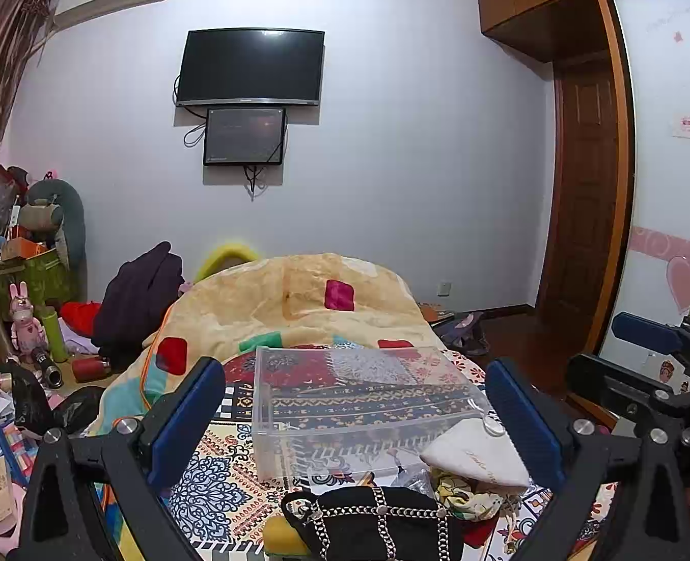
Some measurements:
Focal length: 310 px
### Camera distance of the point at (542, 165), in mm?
1908mm

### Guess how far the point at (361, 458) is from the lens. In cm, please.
28.2cm

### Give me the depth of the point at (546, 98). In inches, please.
69.1in

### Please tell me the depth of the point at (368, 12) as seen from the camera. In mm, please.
1323mm

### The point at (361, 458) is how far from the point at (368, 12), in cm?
202.8cm

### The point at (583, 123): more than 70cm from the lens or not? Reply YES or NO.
YES

